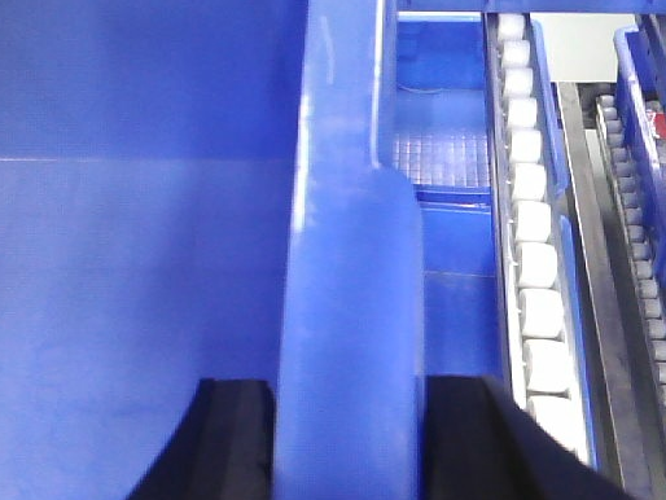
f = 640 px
- In three-dimensional space, how far apart are pixel column 368, row 194 and pixel column 277, row 328?
A. 118 millimetres
B. 190 millimetres
C. 309 millimetres
D. 72 millimetres
- B. 190 millimetres
- How far is pixel column 384, row 12 to pixel column 386, row 205?
A. 220 millimetres
B. 101 millimetres
C. 476 millimetres
D. 47 millimetres
- D. 47 millimetres
- Can you tell how far pixel column 407, row 196 is from the camera?
A. 106 millimetres
B. 35 millimetres
C. 20 millimetres
D. 61 millimetres
- A. 106 millimetres
- How far back from the lens is pixel column 386, row 205?
A. 105 millimetres
B. 193 millimetres
- A. 105 millimetres
